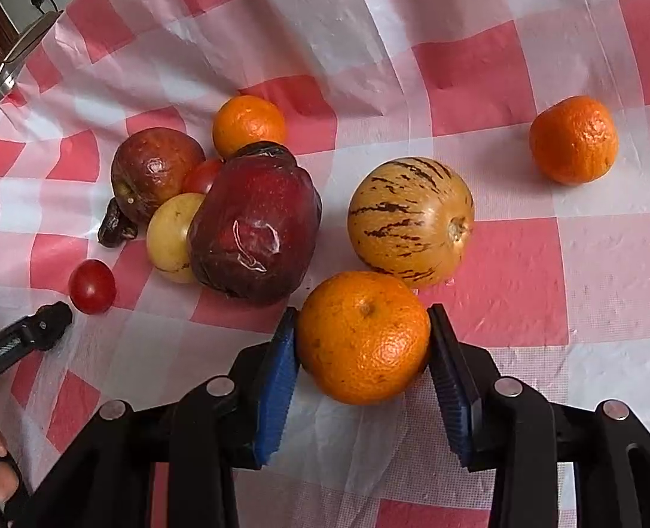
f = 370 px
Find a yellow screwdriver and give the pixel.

No yellow screwdriver in view.

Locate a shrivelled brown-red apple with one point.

column 155, row 172

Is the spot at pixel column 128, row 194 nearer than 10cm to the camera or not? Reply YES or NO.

NO.

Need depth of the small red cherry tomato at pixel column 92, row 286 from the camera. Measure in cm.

Approx. 20.6cm.

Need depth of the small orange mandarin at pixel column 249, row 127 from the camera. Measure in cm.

Approx. 18.8cm.

